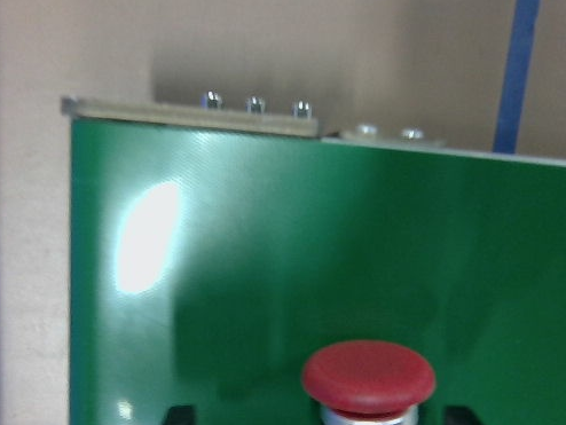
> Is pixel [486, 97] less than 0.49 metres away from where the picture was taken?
Yes.
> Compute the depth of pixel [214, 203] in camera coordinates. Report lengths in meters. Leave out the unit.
0.170
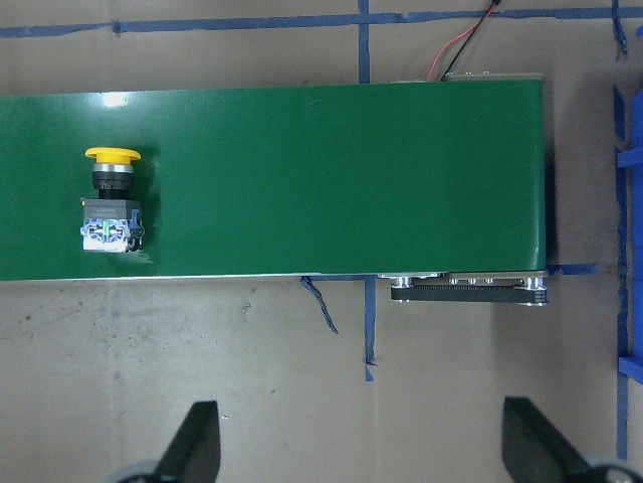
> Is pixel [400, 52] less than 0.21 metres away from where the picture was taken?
No.
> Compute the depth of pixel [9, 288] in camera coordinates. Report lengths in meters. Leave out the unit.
0.455
